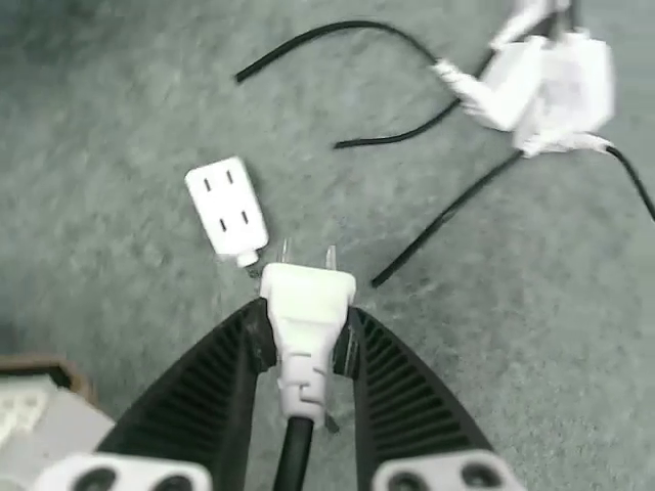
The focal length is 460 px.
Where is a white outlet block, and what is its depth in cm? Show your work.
Pixel: (226, 208)
Opposite edges: (211, 164), (248, 265)
Span in pixels = sqrt((248 - 211)^2 + (265 - 164)^2) = 108 px
Physical span: about 5.7 cm
Depth = focal length * physical span / span in pixels = 460 * 5.7 / 108 = 24.3 cm
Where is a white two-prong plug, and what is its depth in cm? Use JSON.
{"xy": [308, 297], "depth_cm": 12.7}
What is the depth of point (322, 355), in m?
0.120
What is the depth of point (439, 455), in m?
0.078
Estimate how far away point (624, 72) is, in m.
0.333
